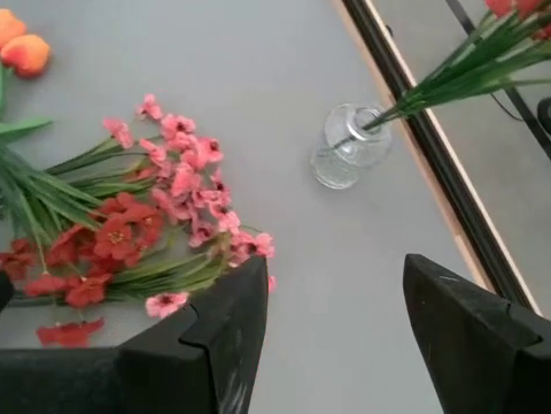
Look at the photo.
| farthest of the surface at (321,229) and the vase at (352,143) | surface at (321,229) |
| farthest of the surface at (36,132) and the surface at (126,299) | surface at (36,132) |
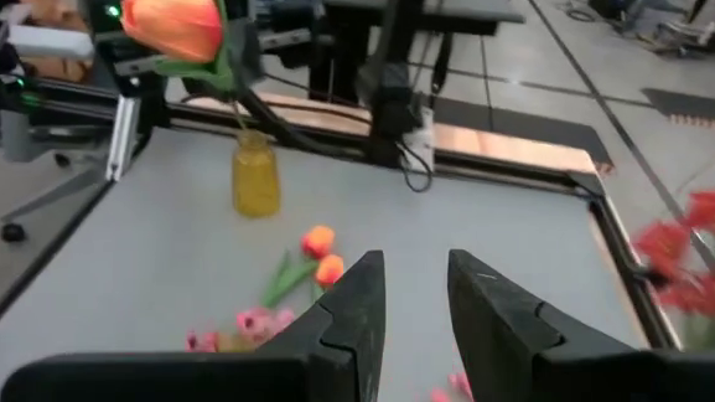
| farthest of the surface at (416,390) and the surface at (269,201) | surface at (269,201) |
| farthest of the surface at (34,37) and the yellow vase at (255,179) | surface at (34,37) |
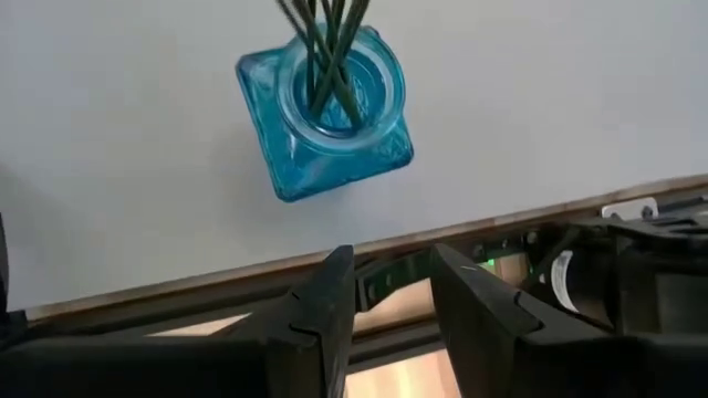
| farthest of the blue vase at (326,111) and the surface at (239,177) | surface at (239,177) |
